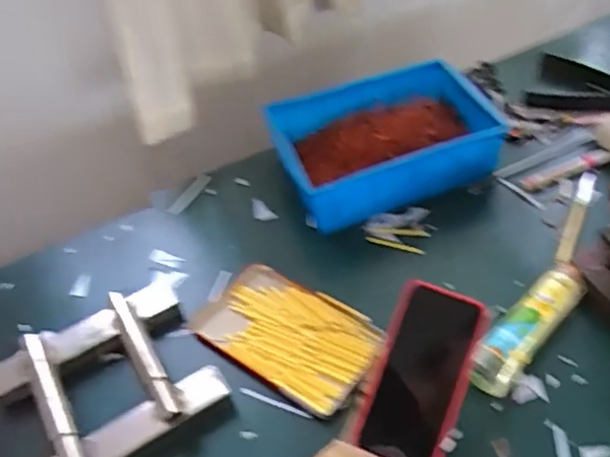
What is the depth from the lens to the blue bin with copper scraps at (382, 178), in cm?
85.9
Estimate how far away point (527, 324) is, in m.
0.638
